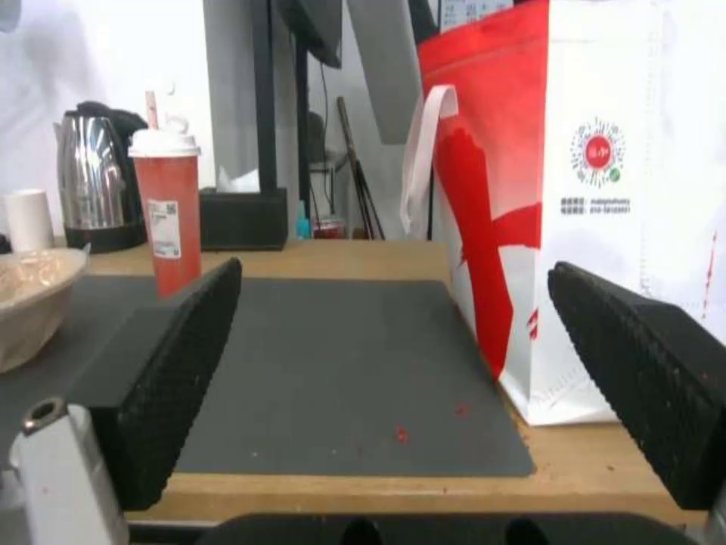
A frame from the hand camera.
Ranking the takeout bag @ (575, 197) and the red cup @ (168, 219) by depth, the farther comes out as the red cup.
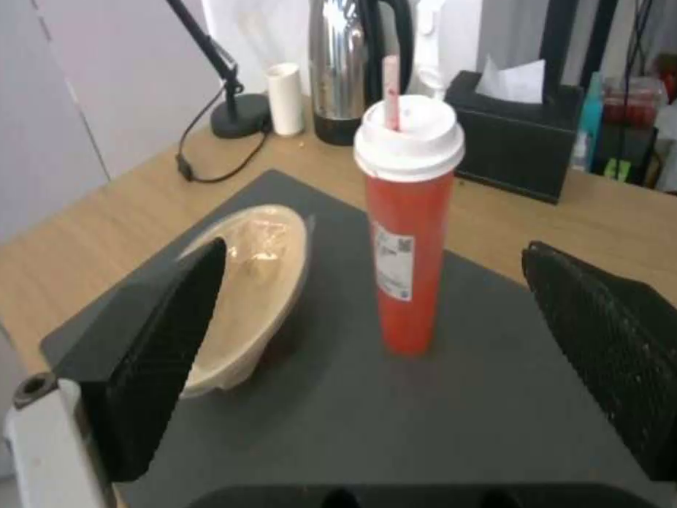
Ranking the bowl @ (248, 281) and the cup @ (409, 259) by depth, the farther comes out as the bowl.
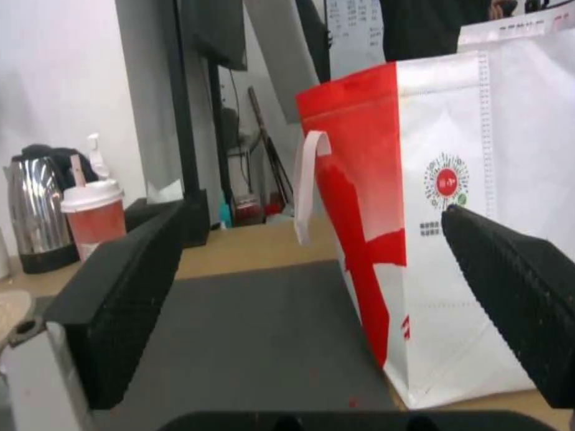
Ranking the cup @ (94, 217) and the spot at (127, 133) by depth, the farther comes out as the spot at (127, 133).
